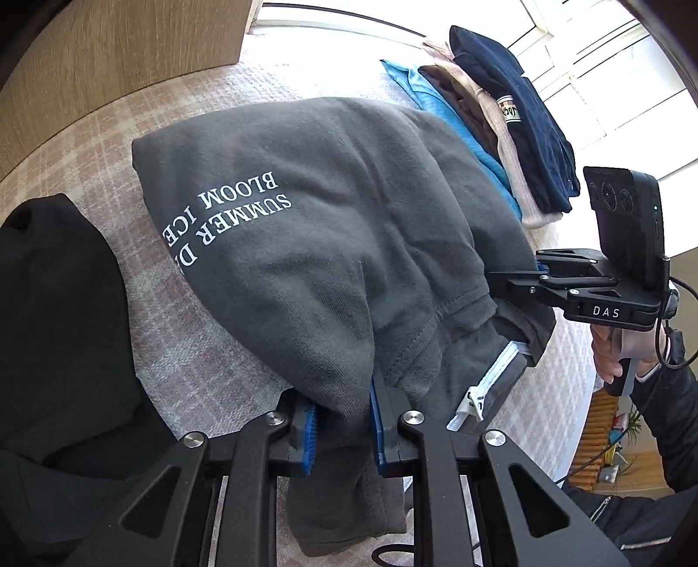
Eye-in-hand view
Quick one: depth of pixel <349, 287> (mm)? Digits only.

99

Pixel <172, 418> is how far from the camera (mm)? Digits only.

94

What's the as-the-crow-flies distance from pixel <117, 327> to pixel <172, 418> (mm)? Digits only.

48

need distance pixel <178, 159> to pixel <271, 384>
(in mm) Digits only.

109

Compute the depth of pixel <271, 384> in camera coordinates. (in mm) Digits only.

119

how far away is pixel <142, 246> from the camera in this shot
(in mm) Digits only.

105

depth of pixel <178, 159>
(in mm) Digits only.

85

If I'm looking through this camera, how far away is pixel <117, 327> (mm)? Digits only.

88

